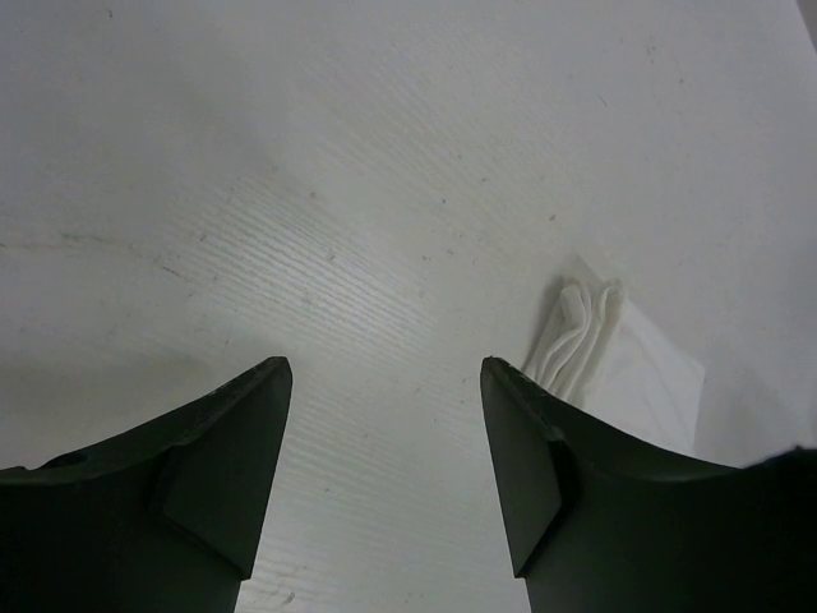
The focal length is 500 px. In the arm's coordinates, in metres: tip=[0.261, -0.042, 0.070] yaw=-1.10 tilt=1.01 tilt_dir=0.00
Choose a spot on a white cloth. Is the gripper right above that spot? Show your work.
White cloth: pixel (603, 358)
Where the gripper would land: (298, 352)
Gap right in the image ≈ 0.203 m
Gap up in the image ≈ -0.015 m
Image right, in the arm's axes = (cos(yaw), sin(yaw)) = (cos(-1.10), sin(-1.10)) = (0.454, -0.891)
Image up, in the arm's axes = (-sin(yaw), cos(yaw)) = (0.891, 0.454)
Move = gap right × image right + gap up × image up = 0.203 × (0.454, -0.891) + (-0.015) × (0.891, 0.454) = (0.079, -0.188) m
New position = tip + move = (0.261, -0.042) + (0.079, -0.188) = (0.340, -0.230) m
Length of the move = √(0.079² + (-0.188)²) = 0.204 m
Lined up (within 0.02 m)? 0.204 ≥ 0.02, so no
